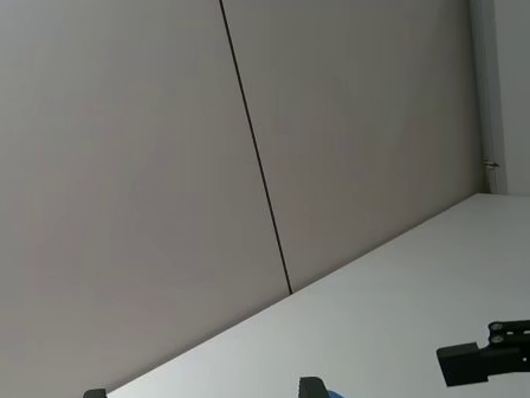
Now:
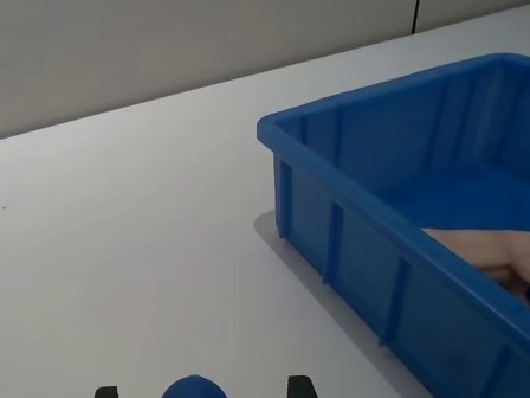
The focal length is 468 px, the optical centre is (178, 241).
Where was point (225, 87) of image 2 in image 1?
[132, 394]
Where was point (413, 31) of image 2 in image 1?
[291, 290]
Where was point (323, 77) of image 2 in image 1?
[216, 367]
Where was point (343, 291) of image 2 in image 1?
out of view
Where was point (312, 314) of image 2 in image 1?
out of view
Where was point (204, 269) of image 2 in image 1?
out of view
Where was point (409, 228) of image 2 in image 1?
out of view
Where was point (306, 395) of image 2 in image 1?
on the gripper
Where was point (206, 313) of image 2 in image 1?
out of view
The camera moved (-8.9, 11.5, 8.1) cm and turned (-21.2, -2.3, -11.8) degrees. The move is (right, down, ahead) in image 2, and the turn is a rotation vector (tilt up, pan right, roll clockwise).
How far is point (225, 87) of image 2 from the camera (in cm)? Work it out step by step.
Match in image 1: (132, 394)
Lens distortion: small
Without the rotation = (132, 394) rotated by (21.2, 2.3, 11.8) degrees = (141, 207)
Parallax in y = 207 - 87 = 120 px
Pixels from centre = 207 - 241 = -34 px
Depth = (focal length · move down - pixels from centre · move ahead) / parallax = (468 · 11.5 - (-34) · 8.1) / 120 = (5382 - (-275.4)) / 120 = 5657.4 / 120 = 47.1 cm
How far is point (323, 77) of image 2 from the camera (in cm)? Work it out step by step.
Match in image 1: (216, 367)
Lens distortion: small
Without the rotation = (216, 367) rotated by (21.2, 2.3, 11.8) degrees = (225, 199)
Parallax in y = 199 - 77 = 122 px
Pixels from centre = 199 - 241 = -42 px
Depth = (focal length · move down - pixels from centre · move ahead) / parallax = (468 · 11.5 - (-42) · 8.1) / 122 = (5382 - (-340.2)) / 122 = 5722.2 / 122 = 46.9 cm
